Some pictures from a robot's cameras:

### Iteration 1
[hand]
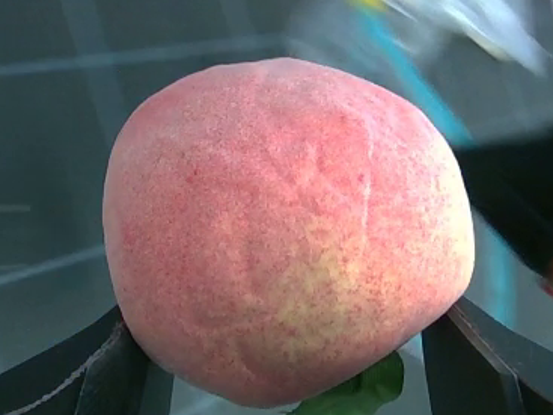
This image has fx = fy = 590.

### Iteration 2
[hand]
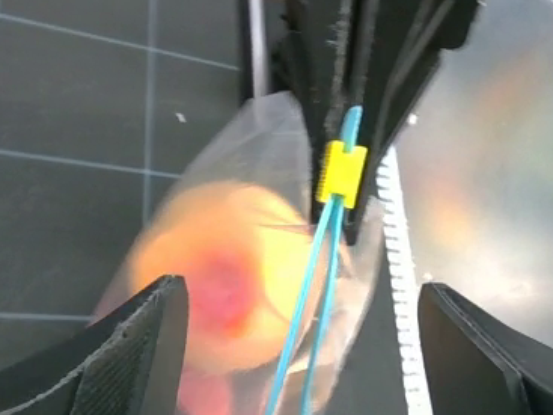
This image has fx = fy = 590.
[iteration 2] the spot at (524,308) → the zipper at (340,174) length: 43.0cm
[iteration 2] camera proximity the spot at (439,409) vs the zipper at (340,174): the spot at (439,409)
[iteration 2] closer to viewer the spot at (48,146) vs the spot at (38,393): the spot at (38,393)
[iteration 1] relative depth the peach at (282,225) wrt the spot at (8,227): -22.5cm
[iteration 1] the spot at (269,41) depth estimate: 43.1cm
